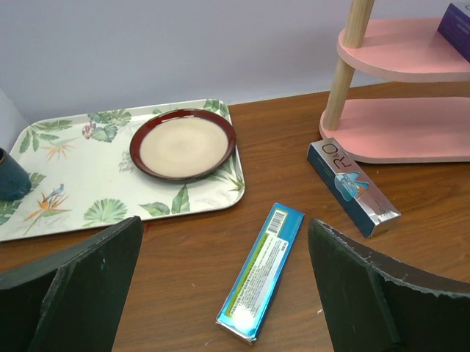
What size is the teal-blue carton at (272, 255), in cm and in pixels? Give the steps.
Real span ≈ 18.6 cm
Opposite edges: (234, 333), (295, 210)
Apparent span = √((295 - 234)² + (333 - 210)²) = 137 px
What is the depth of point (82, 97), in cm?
62.9
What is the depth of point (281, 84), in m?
0.694
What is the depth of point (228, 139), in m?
0.567
